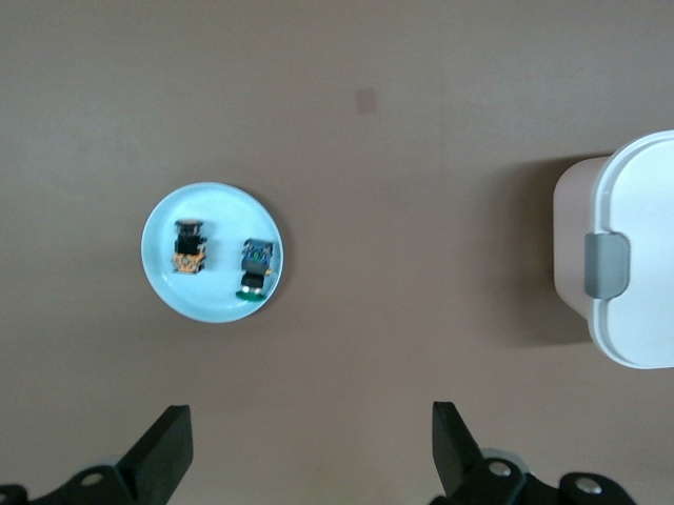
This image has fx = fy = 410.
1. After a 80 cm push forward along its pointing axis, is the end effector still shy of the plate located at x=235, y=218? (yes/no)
no
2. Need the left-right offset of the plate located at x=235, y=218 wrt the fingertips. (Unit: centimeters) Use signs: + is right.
-12.8
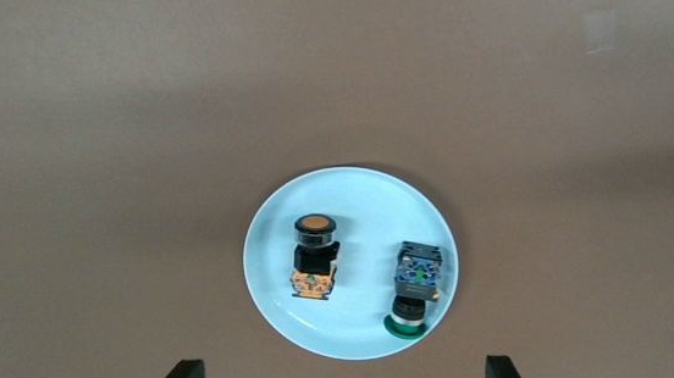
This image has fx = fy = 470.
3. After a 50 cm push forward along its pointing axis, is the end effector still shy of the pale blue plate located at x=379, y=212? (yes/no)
no
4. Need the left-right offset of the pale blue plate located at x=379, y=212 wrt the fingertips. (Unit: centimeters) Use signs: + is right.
+1.0
